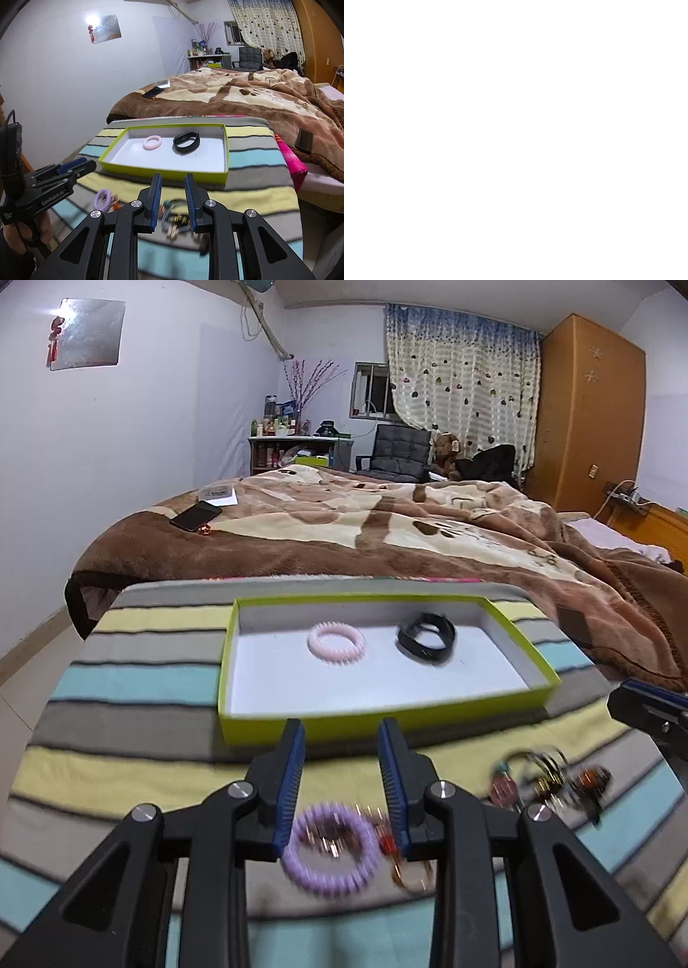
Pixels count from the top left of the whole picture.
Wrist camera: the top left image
Query: How far back from the lens is the spot at (184, 109) (cm)?
Result: 62.0
Query: Tell me how far into the scene the spot at (126, 189) sits, measured from the camera. (in cm)
Result: 24.0
Query: Guess how far the spot at (254, 168) is from the lens. (in cm)
Result: 21.8
Query: Give me the depth of the spot at (204, 252). (in cm)
Result: 12.6
Query: Looking at this photo, what's the depth of the spot at (276, 79) (cm)?
Result: 80.5
